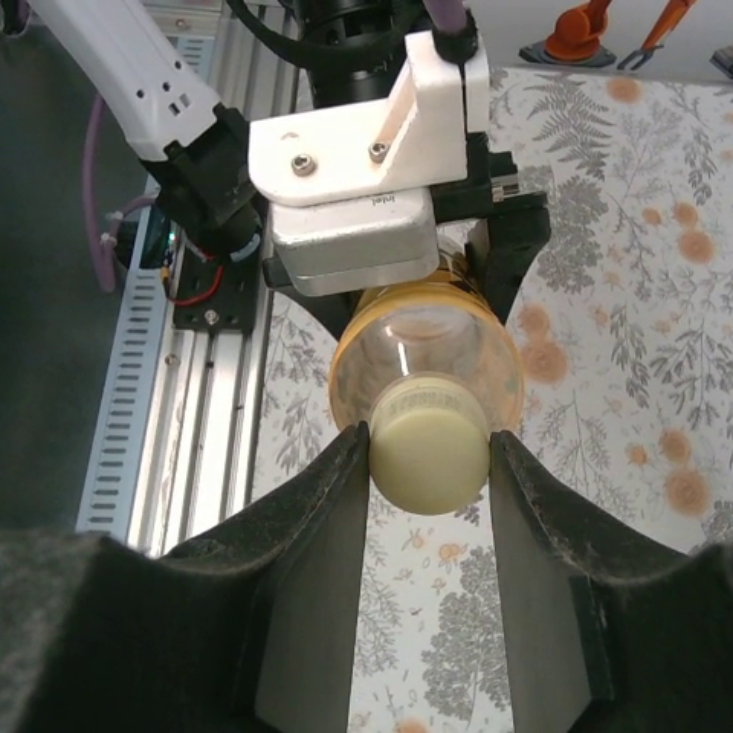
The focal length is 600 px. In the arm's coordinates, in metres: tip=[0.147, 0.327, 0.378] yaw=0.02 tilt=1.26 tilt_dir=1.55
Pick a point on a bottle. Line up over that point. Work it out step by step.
Bottle: at (405, 344)
Spot straight below the gripper: (429, 441)
Error right in the image ≈ -0.006 m
Error up in the image ≈ 0.032 m
Image right, in the arm's axes = (cos(yaw), sin(yaw)) = (cos(0.02), sin(0.02)) = (1.000, 0.020)
Image up, in the arm's axes = (-sin(yaw), cos(yaw)) = (-0.020, 1.000)
Move = error right × image right + error up × image up = -0.006 × (1.000, 0.020) + 0.032 × (-0.020, 1.000) = (-0.007, 0.032) m
Target = tip + move = (0.147, 0.327) + (-0.007, 0.032) = (0.140, 0.359) m
Length of the move = √((-0.007)² + 0.032²) = 0.033 m
Lined up before moving (within 0.02 m)? 0.033 ≥ 0.02, so no
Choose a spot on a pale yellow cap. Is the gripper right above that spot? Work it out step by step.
Pale yellow cap: at (429, 460)
Spot straight below the gripper: (429, 441)
Error right in the image ≈ -0.001 m
Error up in the image ≈ -0.006 m
Image right, in the arm's axes = (cos(yaw), sin(yaw)) = (cos(0.02), sin(0.02)) = (1.000, 0.020)
Image up, in the arm's axes = (-sin(yaw), cos(yaw)) = (-0.020, 1.000)
Move = error right × image right + error up × image up = -0.001 × (1.000, 0.020) + (-0.006) × (-0.020, 1.000) = (-0.001, -0.006) m
Target = tip + move = (0.147, 0.327) + (-0.001, -0.006) = (0.146, 0.321) m
Length of the move = √((-0.001)² + (-0.006)²) = 0.006 m
Lined up (within 0.02 m)? 0.006 < 0.02, so yes
